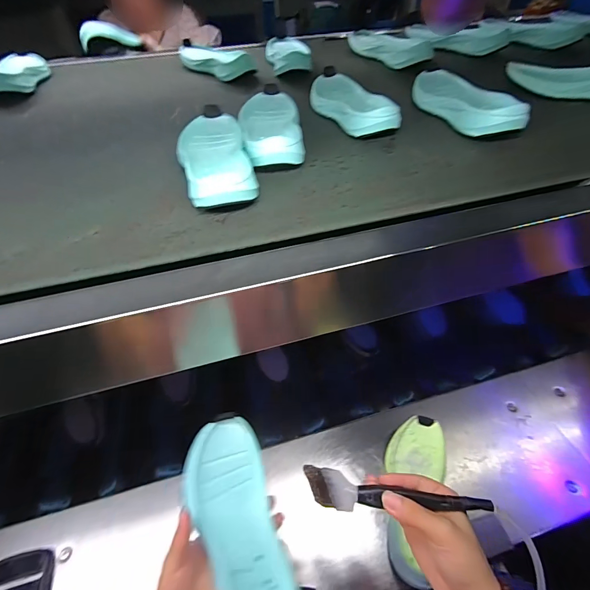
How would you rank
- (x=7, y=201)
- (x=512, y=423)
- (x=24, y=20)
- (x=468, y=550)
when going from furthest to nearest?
(x=24, y=20)
(x=512, y=423)
(x=7, y=201)
(x=468, y=550)

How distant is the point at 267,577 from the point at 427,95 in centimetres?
66.7

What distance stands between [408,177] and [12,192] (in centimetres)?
46.7

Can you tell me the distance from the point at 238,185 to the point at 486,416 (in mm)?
598

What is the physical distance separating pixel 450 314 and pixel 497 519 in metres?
0.413

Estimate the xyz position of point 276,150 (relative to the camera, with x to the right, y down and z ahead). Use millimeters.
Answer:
(-20, -162, 388)

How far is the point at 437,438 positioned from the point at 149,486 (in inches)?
18.92

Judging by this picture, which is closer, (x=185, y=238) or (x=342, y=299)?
(x=185, y=238)

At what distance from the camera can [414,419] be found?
589 millimetres

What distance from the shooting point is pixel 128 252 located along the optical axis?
12.92 inches

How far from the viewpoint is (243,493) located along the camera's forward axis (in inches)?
14.50

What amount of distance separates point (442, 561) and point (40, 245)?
46.9 centimetres

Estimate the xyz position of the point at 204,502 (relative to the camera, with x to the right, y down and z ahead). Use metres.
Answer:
(-0.091, 0.208, 0.345)

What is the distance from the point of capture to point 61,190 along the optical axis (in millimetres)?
406

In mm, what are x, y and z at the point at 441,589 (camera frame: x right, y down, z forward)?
(127, 255, 299)

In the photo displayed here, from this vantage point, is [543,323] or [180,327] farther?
[543,323]

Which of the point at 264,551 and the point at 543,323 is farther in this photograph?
the point at 543,323

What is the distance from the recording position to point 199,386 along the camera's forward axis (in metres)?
0.727

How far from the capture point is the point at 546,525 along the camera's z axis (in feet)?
1.722

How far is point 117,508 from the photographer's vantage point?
1.795 feet

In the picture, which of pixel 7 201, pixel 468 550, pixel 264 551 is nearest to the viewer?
pixel 468 550

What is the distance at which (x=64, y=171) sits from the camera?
1.424ft

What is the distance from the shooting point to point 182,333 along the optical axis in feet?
2.094
